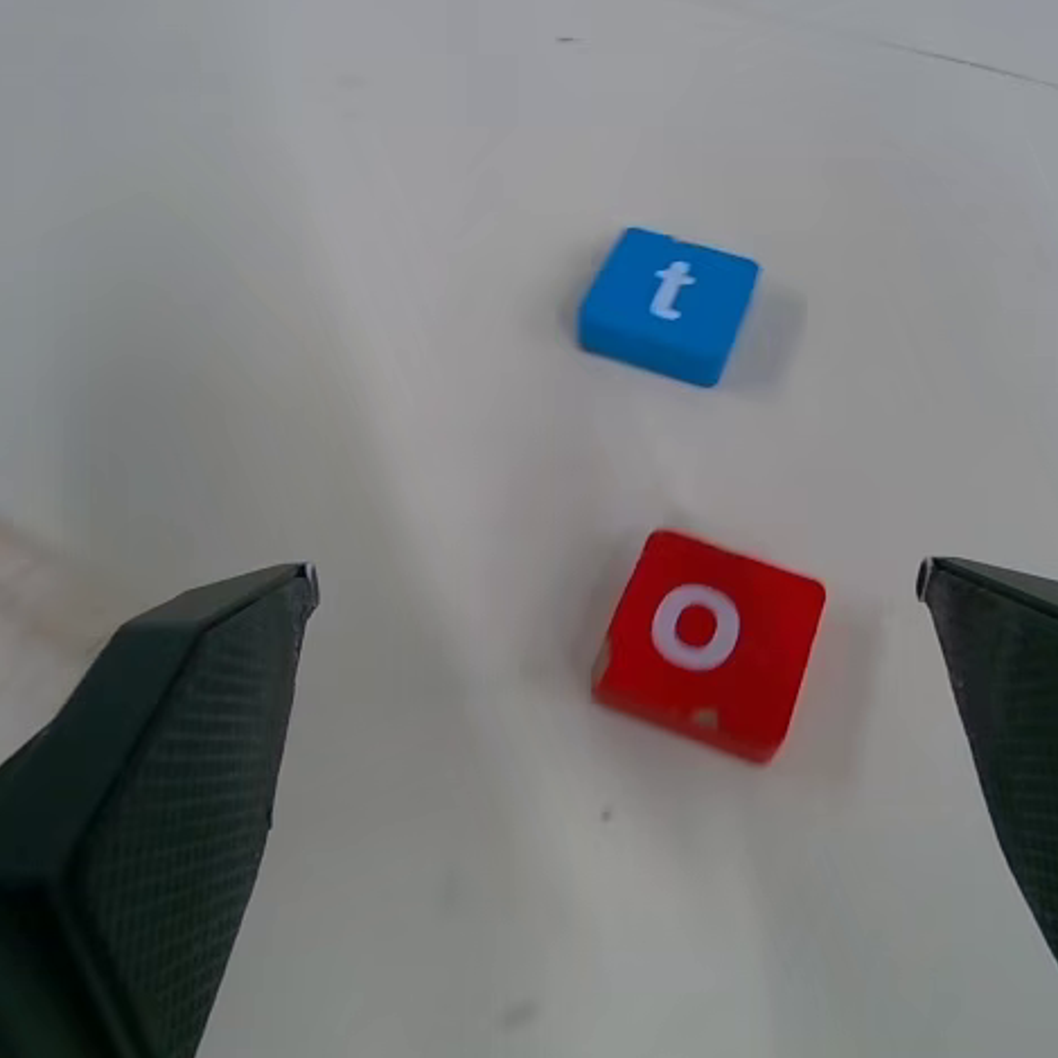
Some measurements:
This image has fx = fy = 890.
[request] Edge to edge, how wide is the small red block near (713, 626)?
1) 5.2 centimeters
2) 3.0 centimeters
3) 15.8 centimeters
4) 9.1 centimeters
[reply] 2) 3.0 centimeters
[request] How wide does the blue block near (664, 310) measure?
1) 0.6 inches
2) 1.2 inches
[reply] 2) 1.2 inches
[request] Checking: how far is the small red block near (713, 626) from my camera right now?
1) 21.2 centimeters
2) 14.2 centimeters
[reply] 2) 14.2 centimeters
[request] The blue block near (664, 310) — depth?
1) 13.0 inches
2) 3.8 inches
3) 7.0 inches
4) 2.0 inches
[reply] 3) 7.0 inches
